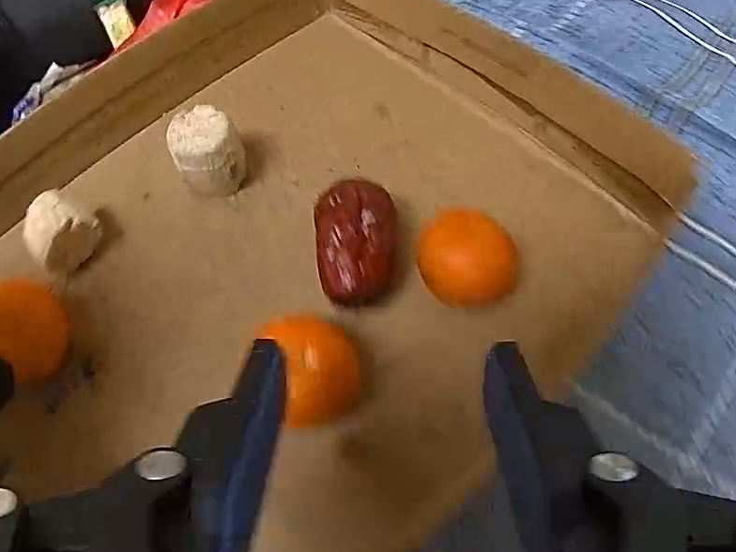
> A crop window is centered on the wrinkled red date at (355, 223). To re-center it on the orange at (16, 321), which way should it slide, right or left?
left
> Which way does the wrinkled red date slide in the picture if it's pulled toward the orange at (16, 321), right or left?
left
